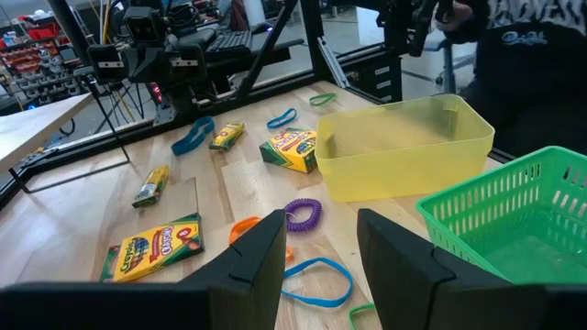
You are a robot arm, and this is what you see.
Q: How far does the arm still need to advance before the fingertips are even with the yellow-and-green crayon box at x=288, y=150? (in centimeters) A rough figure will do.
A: Roughly 33 centimeters.
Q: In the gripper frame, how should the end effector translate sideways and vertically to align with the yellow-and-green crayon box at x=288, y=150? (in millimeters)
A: It's 23 millimeters left and 72 millimeters down in the gripper's frame.
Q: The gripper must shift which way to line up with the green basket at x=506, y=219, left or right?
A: My answer: right.
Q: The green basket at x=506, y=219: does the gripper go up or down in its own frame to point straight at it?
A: In the tool frame, pointing straight at the green basket at x=506, y=219 requires the gripper to move down.
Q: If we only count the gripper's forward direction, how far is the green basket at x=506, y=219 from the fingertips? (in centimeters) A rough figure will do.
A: I'd say 15 centimeters.
